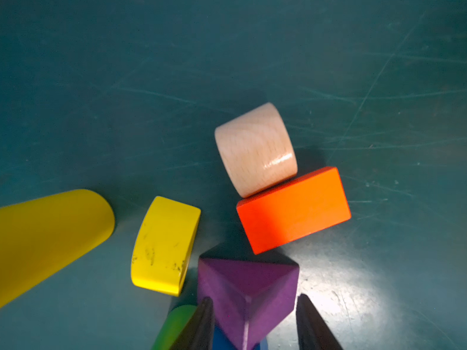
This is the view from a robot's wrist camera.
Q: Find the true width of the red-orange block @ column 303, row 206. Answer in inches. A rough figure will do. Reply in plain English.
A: To fit around the red-orange block @ column 303, row 206, the fingers should spread 1 inch.
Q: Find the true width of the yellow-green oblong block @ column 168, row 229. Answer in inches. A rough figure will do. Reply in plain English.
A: To fit around the yellow-green oblong block @ column 168, row 229, the fingers should spread 1 inch.
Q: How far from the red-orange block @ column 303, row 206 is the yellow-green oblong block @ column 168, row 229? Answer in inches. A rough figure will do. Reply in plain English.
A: The distance separating the yellow-green oblong block @ column 168, row 229 and the red-orange block @ column 303, row 206 is roughly 3 inches.
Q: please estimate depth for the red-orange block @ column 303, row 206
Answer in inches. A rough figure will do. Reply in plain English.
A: The depth of the red-orange block @ column 303, row 206 is 4 inches.
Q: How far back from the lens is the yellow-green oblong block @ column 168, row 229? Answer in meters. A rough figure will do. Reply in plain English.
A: The camera is separated from the yellow-green oblong block @ column 168, row 229 by 0.10 meters.
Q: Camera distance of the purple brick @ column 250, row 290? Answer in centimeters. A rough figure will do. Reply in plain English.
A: Seen from the camera, the purple brick @ column 250, row 290 lies at a depth of 9 centimeters.
